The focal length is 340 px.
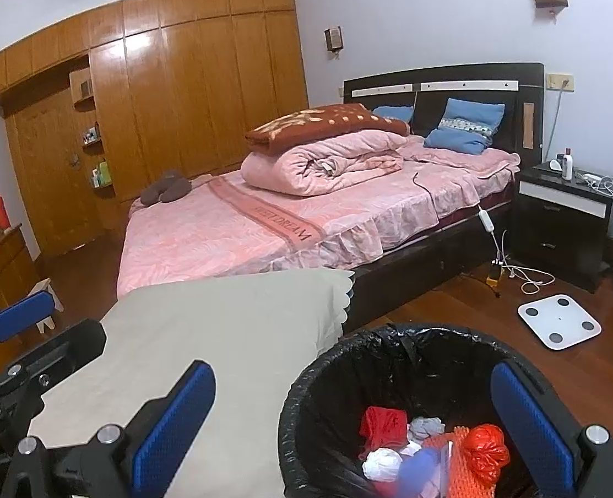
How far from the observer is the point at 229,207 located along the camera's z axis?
1549 mm

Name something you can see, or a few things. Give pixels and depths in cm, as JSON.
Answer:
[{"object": "black liner", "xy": [408, 346], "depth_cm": 44.8}, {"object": "beige cloth", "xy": [243, 340], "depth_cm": 56.2}, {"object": "white scale", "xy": [559, 321], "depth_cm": 101.7}]

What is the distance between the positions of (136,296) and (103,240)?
10.900 feet

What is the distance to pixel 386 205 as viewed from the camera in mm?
1249

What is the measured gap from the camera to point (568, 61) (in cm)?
112.3

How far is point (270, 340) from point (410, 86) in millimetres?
2252

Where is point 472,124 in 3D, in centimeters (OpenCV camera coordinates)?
(89.0, -70.8, 161.9)

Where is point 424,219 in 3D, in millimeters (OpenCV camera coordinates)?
(478, -124, 1314)

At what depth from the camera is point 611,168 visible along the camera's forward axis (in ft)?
3.66

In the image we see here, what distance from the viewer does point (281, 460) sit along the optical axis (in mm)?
307

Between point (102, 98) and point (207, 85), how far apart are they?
44.50 inches

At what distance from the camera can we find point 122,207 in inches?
124.23

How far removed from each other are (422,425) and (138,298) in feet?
2.32

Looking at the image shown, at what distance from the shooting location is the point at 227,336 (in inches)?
22.91

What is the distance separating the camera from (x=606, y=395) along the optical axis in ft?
2.18

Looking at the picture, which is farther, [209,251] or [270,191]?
[270,191]

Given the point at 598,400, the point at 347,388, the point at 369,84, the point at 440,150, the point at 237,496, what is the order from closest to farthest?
the point at 237,496, the point at 347,388, the point at 598,400, the point at 440,150, the point at 369,84

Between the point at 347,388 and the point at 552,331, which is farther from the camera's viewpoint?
the point at 552,331
